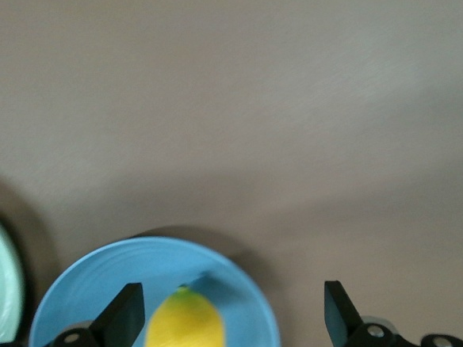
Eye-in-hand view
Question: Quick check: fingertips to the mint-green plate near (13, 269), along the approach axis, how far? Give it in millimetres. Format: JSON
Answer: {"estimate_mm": 81}

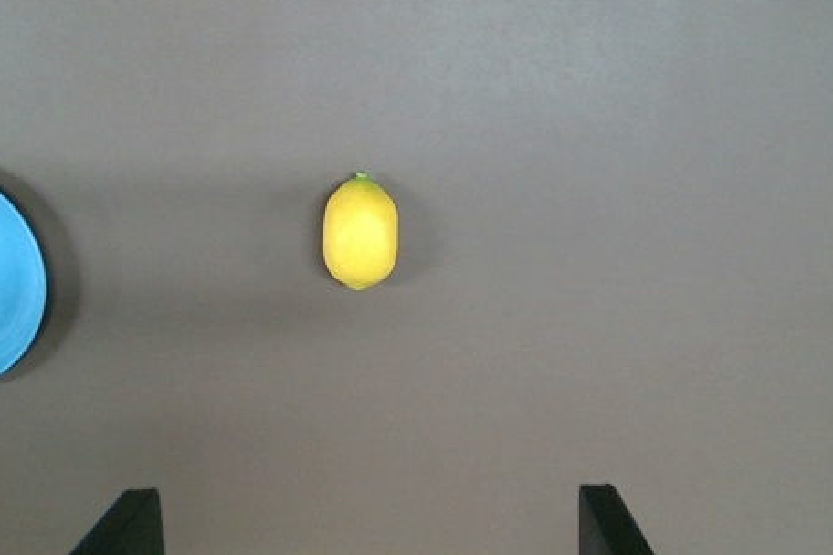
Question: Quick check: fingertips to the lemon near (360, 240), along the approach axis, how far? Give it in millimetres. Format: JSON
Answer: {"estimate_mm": 376}

